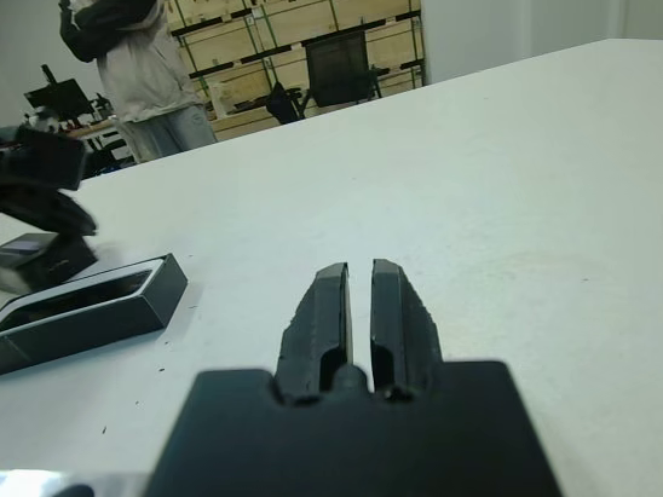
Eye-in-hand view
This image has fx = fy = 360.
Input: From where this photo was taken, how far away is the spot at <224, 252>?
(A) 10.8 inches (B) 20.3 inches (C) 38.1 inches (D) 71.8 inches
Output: (A) 10.8 inches
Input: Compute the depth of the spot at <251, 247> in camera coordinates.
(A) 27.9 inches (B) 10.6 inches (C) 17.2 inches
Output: (B) 10.6 inches
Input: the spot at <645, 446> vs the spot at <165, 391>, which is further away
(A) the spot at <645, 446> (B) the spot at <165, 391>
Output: (B) the spot at <165, 391>
